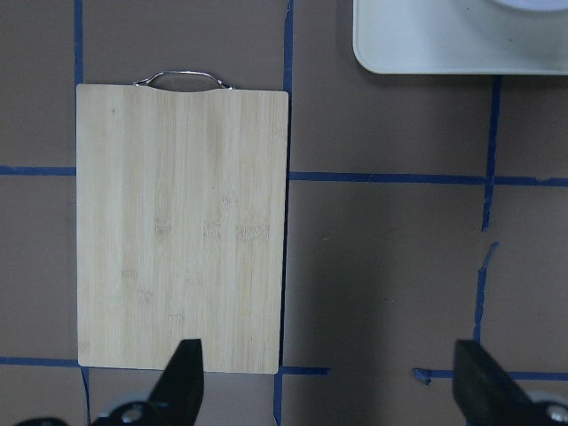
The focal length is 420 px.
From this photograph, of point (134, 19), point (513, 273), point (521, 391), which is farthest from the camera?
point (513, 273)

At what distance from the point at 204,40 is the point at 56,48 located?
168 millimetres

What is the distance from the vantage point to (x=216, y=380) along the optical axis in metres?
0.51

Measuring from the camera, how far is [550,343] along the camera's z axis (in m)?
0.50

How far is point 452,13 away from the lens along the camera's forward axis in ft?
1.47

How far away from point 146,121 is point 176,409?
1.343ft

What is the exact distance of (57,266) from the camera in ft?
1.63

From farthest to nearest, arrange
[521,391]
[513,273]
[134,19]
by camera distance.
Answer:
1. [513,273]
2. [134,19]
3. [521,391]

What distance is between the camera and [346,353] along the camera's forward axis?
0.51m

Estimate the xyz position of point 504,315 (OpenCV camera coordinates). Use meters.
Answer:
(0.255, 0.124, 0.496)

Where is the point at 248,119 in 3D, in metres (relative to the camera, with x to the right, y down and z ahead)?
(-0.048, -0.104, 0.465)

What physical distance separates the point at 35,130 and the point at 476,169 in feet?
1.67

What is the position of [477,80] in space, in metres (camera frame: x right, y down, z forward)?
(0.206, -0.146, 0.459)

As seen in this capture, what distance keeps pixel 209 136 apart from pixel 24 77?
0.729 feet

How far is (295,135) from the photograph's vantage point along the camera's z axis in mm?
474

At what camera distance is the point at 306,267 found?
0.49 metres

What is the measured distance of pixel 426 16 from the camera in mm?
449

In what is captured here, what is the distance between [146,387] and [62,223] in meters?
0.22

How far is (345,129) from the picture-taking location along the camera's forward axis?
0.47 meters

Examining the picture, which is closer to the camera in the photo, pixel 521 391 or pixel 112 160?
pixel 521 391

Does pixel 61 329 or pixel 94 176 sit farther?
pixel 61 329

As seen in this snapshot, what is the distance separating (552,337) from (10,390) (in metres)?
0.67

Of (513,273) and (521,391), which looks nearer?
(521,391)
